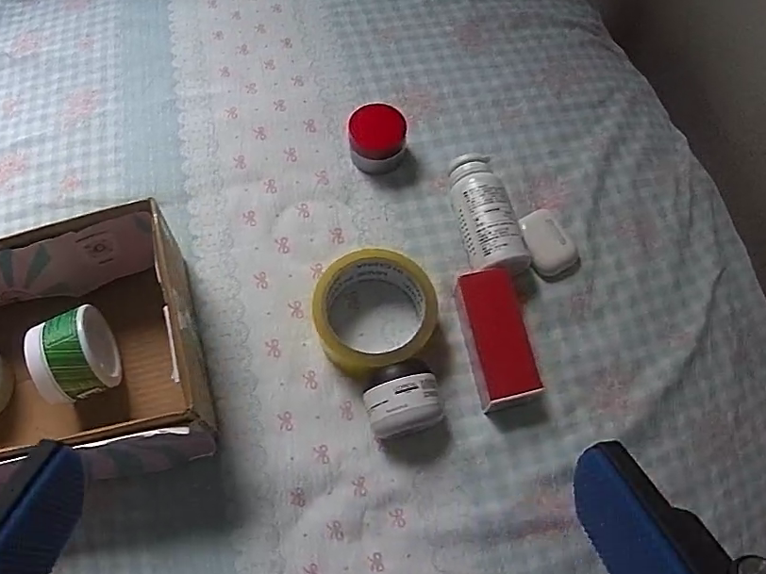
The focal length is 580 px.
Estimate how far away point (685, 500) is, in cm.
38.7
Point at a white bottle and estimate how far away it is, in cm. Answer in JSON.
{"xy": [484, 214], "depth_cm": 45.8}
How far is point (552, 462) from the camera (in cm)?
41.1
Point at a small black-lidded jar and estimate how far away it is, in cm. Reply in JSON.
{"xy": [402, 393], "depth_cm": 40.4}
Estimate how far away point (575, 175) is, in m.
0.511
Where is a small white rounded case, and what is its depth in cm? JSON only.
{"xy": [550, 244], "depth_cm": 47.2}
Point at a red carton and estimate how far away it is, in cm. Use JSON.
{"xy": [501, 341], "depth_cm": 42.5}
